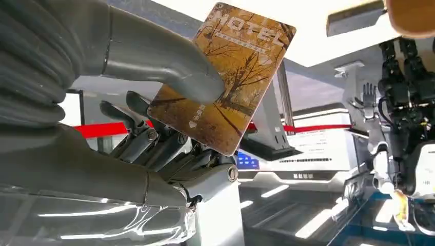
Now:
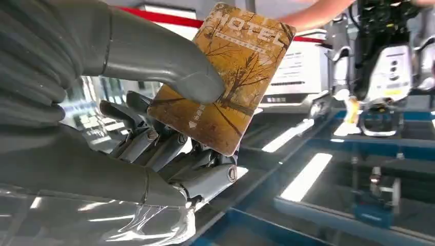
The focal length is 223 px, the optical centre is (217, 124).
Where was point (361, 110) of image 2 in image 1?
[411, 205]
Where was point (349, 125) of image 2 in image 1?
[399, 221]
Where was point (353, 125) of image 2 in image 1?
[405, 221]
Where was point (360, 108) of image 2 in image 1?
[410, 203]
